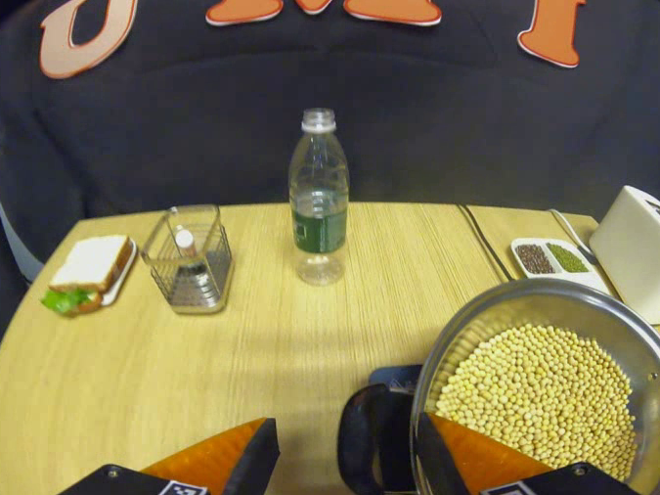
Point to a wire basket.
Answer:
[194, 257]

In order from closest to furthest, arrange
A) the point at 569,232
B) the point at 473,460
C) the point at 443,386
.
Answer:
the point at 473,460 → the point at 443,386 → the point at 569,232

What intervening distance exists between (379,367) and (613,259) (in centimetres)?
41.7

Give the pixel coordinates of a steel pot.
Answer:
(657, 380)

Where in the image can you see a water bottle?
(319,194)

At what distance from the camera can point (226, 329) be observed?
32.7cm

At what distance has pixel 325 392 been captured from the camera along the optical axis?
0.265m

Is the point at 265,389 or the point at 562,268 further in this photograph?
the point at 562,268

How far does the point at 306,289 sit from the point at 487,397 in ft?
0.814

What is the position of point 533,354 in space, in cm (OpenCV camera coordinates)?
(18.0, 10.3, 21.8)

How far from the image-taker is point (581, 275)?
364 millimetres

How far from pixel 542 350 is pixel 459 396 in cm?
9.9

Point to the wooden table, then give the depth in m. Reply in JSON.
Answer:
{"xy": [131, 380], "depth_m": 0.258}

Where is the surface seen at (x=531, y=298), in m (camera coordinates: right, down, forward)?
(0.169, 0.045, 0.220)

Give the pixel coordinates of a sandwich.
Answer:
[90,272]

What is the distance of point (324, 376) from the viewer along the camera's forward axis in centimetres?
28.1

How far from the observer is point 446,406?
19.0 cm

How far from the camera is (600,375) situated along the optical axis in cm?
18.3

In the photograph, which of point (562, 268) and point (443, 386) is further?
point (562, 268)

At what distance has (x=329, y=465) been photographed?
200mm

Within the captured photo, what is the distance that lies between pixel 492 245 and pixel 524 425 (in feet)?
1.102

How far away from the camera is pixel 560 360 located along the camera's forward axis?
0.684 feet
